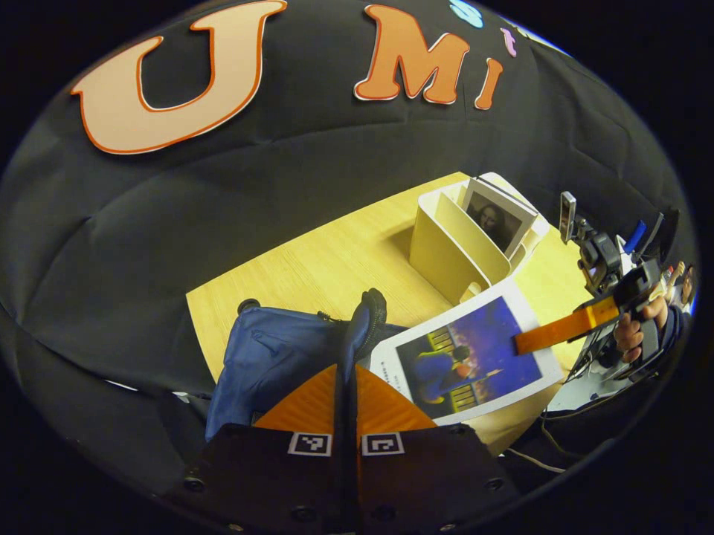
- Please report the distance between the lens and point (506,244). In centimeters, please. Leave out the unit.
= 49.0
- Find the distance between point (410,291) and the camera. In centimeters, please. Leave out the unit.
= 57.2
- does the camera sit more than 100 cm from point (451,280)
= no
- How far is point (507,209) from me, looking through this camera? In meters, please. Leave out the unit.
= 0.444
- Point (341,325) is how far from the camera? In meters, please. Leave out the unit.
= 0.413
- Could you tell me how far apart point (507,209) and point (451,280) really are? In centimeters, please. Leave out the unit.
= 23.1
